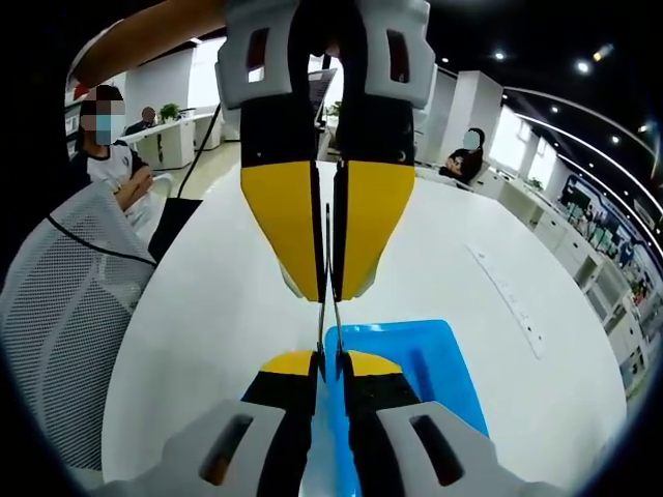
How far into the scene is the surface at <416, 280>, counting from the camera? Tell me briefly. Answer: Looking through the camera, the surface at <416, 280> is about 12.4 inches away.
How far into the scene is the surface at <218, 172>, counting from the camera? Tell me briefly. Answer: Looking through the camera, the surface at <218, 172> is about 97.0 inches away.
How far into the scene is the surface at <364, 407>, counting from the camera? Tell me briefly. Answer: Looking through the camera, the surface at <364, 407> is about 2.4 inches away.
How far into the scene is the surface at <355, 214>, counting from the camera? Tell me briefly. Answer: Looking through the camera, the surface at <355, 214> is about 2.6 inches away.
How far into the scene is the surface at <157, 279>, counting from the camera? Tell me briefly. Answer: Looking through the camera, the surface at <157, 279> is about 8.9 inches away.
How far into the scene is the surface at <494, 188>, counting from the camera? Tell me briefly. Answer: Looking through the camera, the surface at <494, 188> is about 94.7 inches away.
